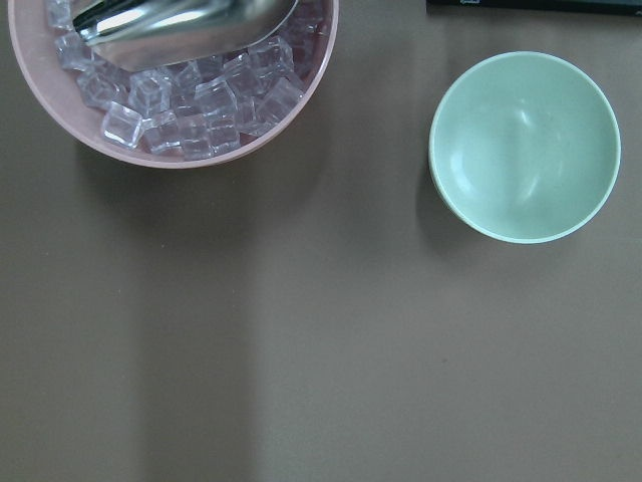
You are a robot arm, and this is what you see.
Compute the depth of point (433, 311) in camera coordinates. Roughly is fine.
Maybe 0.37 m.
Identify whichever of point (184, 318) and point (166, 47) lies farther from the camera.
Point (184, 318) is more distant.
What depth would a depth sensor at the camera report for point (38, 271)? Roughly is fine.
About 0.37 m.
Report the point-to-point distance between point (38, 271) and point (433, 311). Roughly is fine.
Estimated: 0.32 m.
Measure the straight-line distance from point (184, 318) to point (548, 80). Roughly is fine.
0.33 m or so.
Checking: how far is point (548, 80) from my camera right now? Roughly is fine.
Close to 0.34 m.
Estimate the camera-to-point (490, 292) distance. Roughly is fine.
Maybe 0.38 m.
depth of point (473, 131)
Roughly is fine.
The depth is 0.37 m.
